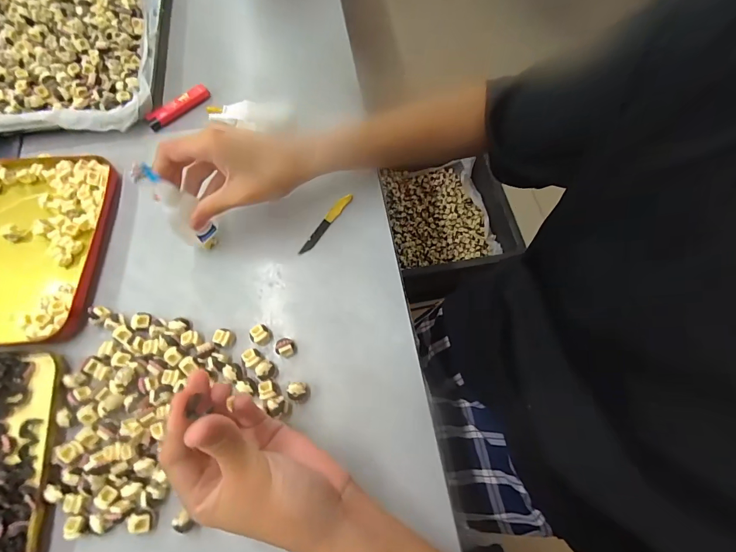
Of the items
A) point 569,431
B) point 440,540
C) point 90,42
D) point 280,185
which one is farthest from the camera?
point 90,42

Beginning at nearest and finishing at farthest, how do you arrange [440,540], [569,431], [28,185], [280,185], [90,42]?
[440,540], [280,185], [569,431], [28,185], [90,42]

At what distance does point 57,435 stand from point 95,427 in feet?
0.11

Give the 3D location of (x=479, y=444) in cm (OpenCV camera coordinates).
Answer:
(12.4, 18.8, 41.4)

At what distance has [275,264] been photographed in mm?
361

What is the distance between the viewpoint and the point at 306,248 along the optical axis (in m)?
0.37

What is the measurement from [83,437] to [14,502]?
6.1cm

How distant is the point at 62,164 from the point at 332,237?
0.979ft

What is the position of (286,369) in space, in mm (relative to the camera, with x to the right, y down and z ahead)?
(-70, 82, 324)

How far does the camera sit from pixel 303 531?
0.667ft

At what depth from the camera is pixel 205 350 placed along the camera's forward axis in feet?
1.04

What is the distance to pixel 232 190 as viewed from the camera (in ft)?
1.02

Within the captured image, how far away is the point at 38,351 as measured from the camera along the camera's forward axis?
0.33 metres

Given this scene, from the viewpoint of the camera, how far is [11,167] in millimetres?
394

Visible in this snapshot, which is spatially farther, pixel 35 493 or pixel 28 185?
pixel 28 185

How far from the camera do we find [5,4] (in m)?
0.47

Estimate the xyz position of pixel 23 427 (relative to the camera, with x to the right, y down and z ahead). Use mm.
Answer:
(-276, 122, 299)

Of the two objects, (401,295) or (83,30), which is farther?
(83,30)

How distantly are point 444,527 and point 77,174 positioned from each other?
47.2 cm

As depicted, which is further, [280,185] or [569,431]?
[569,431]

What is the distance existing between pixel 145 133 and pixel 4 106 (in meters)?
0.15

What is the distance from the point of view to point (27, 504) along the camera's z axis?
27.9cm

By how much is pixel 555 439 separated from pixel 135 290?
427mm
